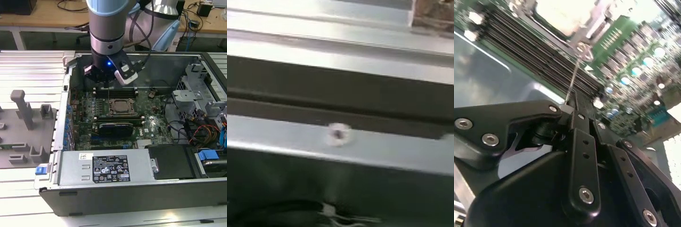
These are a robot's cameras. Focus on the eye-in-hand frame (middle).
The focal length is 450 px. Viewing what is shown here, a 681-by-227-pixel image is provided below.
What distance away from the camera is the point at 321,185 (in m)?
0.162

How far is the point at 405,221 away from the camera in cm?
19.7

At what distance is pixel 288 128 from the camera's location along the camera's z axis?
0.295ft

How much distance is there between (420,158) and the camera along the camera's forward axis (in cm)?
8.7

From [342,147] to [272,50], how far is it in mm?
209

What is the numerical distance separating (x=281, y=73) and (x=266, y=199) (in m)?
0.099

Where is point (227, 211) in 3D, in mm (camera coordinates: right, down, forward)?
(-48, 42, 192)

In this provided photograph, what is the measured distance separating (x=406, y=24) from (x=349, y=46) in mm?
42

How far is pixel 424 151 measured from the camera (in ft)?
0.289

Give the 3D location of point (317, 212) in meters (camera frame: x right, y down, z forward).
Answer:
(-0.010, 0.042, 0.187)

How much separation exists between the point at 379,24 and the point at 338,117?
221 mm

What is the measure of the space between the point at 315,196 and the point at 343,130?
0.092 meters

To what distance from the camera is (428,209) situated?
0.174 metres

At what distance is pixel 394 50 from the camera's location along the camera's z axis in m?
0.292

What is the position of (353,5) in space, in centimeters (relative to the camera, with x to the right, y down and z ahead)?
(0.9, -6.9, 30.7)

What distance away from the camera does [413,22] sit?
0.993ft

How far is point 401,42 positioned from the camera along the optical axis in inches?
11.64
